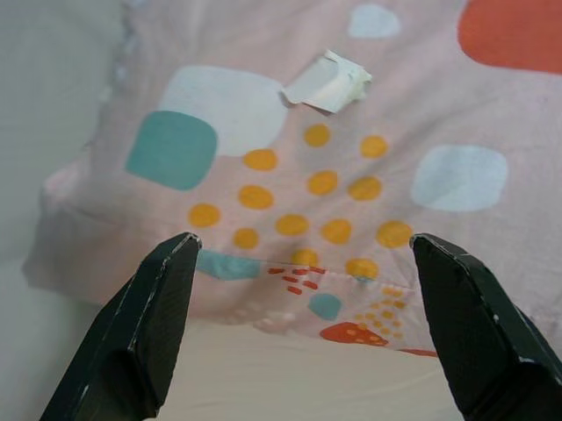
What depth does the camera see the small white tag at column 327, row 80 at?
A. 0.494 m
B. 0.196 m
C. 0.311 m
B
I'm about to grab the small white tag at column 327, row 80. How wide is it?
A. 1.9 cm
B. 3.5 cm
B
